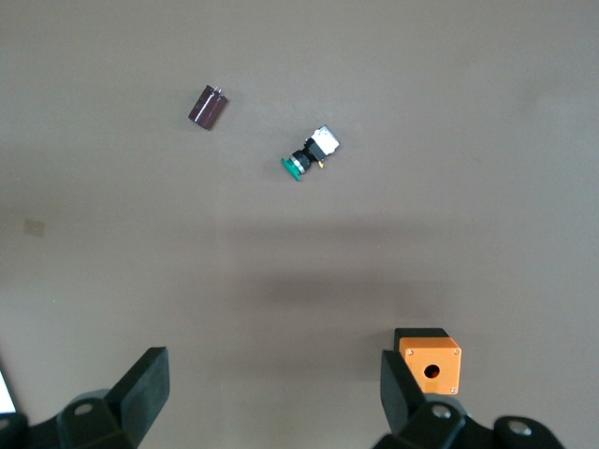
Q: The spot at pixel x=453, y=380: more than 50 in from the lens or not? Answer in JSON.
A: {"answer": false}
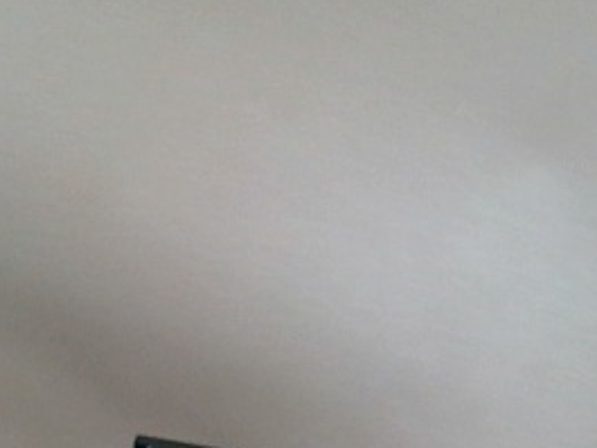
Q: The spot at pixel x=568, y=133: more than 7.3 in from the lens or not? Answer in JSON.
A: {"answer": true}
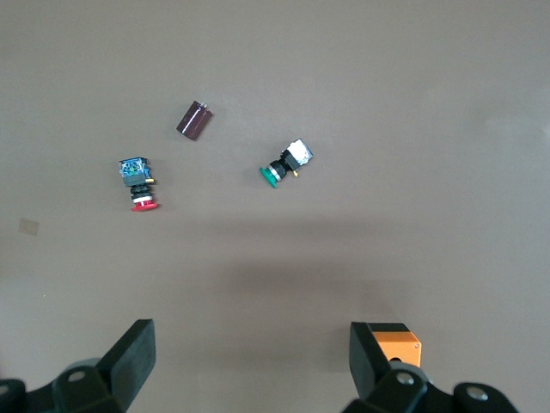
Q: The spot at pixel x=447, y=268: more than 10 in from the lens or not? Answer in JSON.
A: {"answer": true}
